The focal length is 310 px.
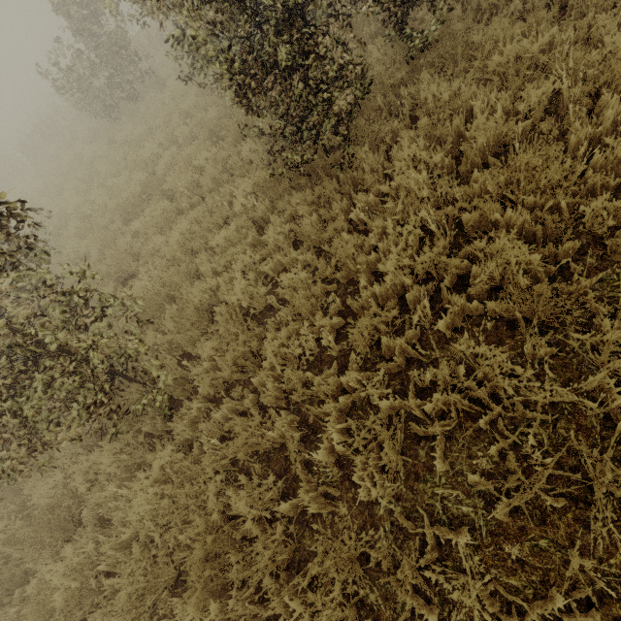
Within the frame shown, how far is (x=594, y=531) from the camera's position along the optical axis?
2248mm

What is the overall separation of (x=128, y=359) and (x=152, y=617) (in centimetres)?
291

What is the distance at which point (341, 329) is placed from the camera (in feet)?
13.2

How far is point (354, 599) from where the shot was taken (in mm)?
2484

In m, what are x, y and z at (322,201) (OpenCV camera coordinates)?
(0.18, -1.64, 4.66)

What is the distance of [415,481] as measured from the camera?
2.89 m

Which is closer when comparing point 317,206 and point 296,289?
point 296,289

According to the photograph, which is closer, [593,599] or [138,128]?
[593,599]

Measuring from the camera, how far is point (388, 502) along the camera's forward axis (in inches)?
115

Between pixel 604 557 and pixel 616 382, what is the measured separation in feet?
4.00

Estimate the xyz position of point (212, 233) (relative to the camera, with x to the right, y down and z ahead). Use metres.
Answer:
(-1.87, -1.46, 5.89)

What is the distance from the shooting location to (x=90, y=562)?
3885 mm

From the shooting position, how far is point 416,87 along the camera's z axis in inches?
186

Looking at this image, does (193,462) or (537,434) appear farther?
(193,462)

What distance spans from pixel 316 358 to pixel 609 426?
9.10 feet

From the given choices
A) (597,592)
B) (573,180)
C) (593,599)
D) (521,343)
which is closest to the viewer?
(593,599)

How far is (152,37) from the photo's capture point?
50.4 feet

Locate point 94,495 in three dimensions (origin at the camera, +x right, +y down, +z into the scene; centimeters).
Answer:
(-298, 256, 429)

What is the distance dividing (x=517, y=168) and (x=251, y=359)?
398 centimetres

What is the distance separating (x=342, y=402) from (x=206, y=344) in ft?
8.08

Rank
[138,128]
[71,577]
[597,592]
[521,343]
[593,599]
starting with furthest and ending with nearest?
[138,128], [71,577], [521,343], [597,592], [593,599]

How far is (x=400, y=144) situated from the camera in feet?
15.3

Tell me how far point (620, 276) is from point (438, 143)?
112 inches
